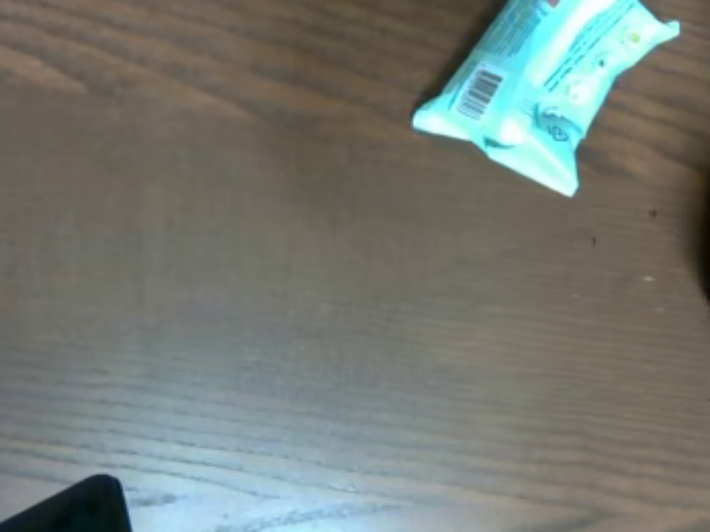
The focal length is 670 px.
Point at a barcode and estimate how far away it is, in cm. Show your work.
Position in the image: (479, 93)
Endpoints: (466, 116), (492, 69)
Apparent size = √((492 − 466)² + (116 − 69)²) = 54 px
Actual size ≈ 2.5 cm
Distance from the camera = focal length × actual size / apparent size = 670 × 2.5 / 54 = 31.0 cm
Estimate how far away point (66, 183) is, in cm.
30.1
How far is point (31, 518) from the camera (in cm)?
8.0
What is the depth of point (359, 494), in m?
0.327
